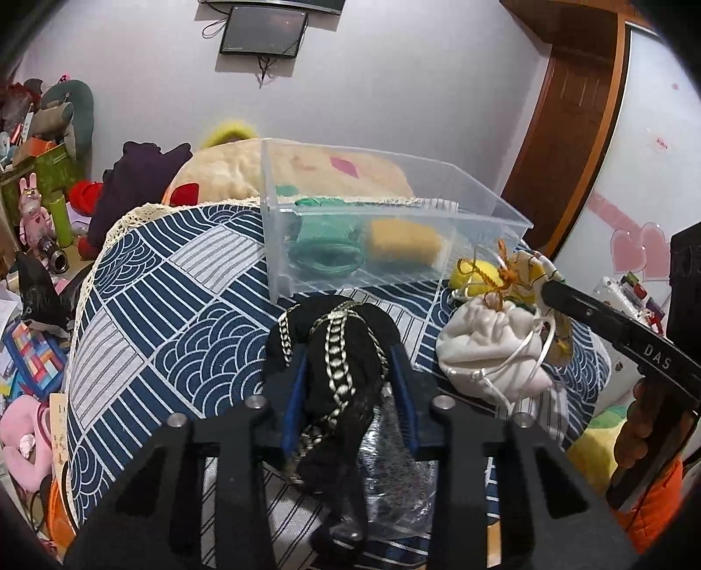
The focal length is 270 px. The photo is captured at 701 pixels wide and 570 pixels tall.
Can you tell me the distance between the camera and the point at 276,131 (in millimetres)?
1274

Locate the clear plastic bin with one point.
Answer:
(386, 184)

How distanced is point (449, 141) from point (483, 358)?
1.95 metres

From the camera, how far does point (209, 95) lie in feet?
3.25

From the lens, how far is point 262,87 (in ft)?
3.51

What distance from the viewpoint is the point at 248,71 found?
97.9 cm

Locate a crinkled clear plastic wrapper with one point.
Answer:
(390, 461)

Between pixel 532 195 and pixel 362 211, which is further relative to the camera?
pixel 532 195

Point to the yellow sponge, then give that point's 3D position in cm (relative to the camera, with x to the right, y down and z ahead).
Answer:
[403,241], at (3.8, -3.1, 19.2)

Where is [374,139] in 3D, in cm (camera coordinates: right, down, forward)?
(14.3, -89.2, 149.5)

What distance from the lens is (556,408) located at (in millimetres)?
151

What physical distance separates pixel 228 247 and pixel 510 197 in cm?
239.2

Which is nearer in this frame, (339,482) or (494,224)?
(339,482)

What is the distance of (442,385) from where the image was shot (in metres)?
0.16

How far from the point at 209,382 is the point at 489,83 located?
7.368 ft

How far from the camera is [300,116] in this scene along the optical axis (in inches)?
49.66

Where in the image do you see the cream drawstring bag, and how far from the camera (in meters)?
[486,347], 0.138 meters

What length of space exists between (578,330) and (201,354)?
38.4 cm

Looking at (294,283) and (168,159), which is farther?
(168,159)

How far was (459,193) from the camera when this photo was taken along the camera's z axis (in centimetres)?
32.5

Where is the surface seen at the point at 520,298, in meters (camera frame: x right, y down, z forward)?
(0.110, 0.010, 0.151)
